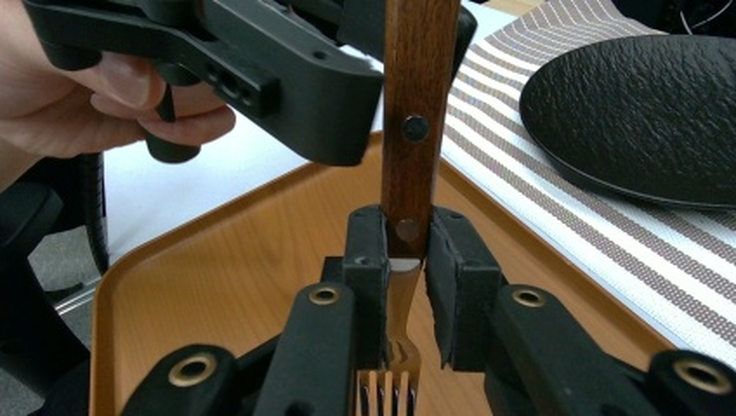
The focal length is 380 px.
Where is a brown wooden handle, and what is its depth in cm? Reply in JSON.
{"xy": [420, 19], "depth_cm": 7.2}
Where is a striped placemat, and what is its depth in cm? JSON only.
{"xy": [655, 252], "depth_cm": 22.0}
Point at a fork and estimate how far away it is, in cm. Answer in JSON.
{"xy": [394, 378], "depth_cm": 9.0}
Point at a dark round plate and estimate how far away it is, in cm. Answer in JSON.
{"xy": [627, 103], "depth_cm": 30.2}
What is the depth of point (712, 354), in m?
0.181
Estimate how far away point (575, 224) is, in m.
0.244
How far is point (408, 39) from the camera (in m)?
0.074
